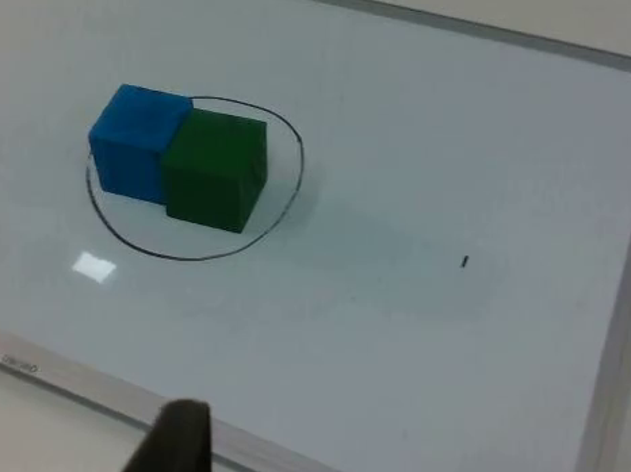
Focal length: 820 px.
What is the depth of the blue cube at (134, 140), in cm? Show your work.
Actual size ≈ 6.7 cm
Opposite edges: (119, 194), (149, 89)
Apparent size = √((149 − 119)² + (194 − 89)²) = 109 px
Distance = focal length × actual size / apparent size = 820 × 6.7 / 109 = 50.4 cm
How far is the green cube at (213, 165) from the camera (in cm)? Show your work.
Actual size ≈ 6.7 cm
Opposite edges: (202, 224), (224, 114)
Apparent size = √((224 − 202)² + (224 − 114)²) = 112 px
Distance = focal length × actual size / apparent size = 820 × 6.7 / 112 = 49.1 cm
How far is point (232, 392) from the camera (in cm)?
42.3
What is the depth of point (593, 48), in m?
0.592
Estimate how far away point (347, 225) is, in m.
0.495
